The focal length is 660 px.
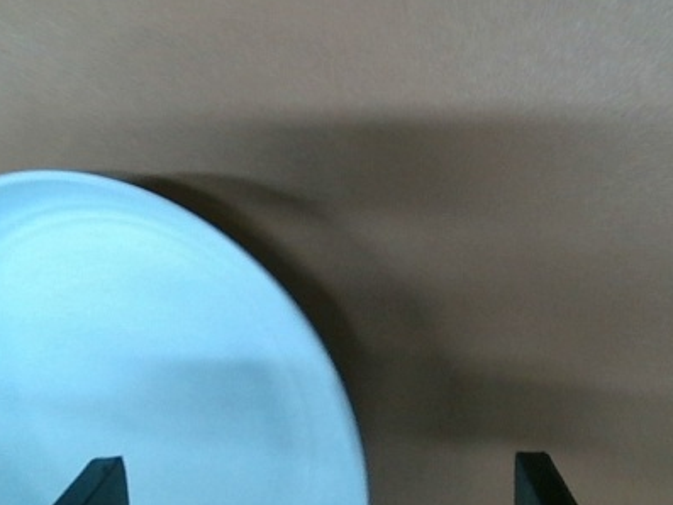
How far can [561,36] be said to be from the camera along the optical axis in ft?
0.604

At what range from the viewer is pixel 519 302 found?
207mm

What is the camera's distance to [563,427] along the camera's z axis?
21.2cm

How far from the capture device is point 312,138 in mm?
214

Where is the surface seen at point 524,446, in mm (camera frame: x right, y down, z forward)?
(63, 64, 218)

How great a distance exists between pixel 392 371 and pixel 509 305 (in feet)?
0.152

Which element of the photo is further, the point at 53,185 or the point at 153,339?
the point at 153,339

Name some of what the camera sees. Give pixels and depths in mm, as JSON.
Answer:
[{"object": "blue plate", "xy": [109, 380], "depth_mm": 251}]

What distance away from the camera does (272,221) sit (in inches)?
8.87

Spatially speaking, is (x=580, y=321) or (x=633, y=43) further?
(x=580, y=321)

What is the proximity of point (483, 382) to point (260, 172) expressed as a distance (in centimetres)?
10.2

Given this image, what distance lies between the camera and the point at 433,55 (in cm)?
19.6

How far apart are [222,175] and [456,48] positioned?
0.089 m

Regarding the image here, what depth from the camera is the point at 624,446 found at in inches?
8.16

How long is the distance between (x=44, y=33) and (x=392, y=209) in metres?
0.138

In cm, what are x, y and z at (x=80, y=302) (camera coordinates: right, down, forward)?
(-9.4, 1.8, 24.5)

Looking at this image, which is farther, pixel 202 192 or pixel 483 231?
pixel 202 192

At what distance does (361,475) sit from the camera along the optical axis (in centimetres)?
20.7
